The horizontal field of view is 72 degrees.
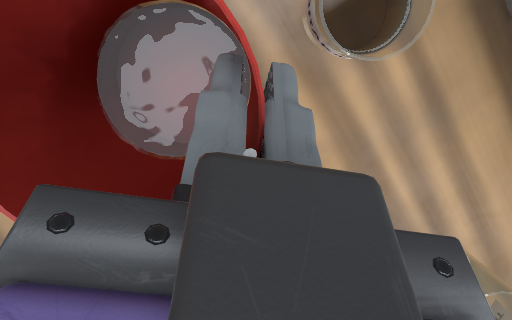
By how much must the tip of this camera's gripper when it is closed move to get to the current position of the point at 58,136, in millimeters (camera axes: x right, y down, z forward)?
(-96, 21, 21)

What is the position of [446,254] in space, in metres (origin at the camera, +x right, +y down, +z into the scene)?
(0.043, 0.021, 0.079)

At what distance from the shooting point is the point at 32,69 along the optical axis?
160 mm

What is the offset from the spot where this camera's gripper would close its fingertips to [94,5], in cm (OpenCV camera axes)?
(-7.8, -4.4, 1.9)

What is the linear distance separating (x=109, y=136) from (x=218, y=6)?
13.4cm

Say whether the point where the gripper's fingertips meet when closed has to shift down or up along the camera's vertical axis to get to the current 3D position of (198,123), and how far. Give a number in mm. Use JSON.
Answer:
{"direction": "down", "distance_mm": 21}

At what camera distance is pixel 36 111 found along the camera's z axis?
165mm

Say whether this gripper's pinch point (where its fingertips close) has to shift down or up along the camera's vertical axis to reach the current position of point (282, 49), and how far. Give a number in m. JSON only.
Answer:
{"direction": "up", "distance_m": 0.049}

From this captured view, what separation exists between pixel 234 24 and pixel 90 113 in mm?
138

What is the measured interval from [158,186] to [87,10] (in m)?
0.095

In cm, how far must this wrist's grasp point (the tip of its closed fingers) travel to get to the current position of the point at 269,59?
11.7

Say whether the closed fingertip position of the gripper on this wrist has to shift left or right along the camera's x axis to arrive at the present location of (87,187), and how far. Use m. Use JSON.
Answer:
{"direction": "left", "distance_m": 0.079}

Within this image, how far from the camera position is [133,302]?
0.059 metres

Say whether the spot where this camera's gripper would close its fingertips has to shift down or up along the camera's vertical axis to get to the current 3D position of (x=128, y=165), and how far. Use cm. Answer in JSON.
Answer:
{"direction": "down", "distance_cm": 3.6}

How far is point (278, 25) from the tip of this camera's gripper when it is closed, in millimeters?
122

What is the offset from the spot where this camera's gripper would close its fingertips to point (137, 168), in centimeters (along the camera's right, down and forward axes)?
(-6.8, 3.7, 5.4)

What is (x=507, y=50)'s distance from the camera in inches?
10.58

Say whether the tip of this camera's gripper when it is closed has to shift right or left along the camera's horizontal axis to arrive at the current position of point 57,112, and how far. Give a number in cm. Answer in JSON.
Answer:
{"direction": "left", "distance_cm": 9.9}

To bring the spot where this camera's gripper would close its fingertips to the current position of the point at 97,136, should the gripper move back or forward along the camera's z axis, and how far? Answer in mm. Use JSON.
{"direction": "forward", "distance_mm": 52}

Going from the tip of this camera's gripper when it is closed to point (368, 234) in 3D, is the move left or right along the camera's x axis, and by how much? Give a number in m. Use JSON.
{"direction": "right", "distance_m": 0.018}
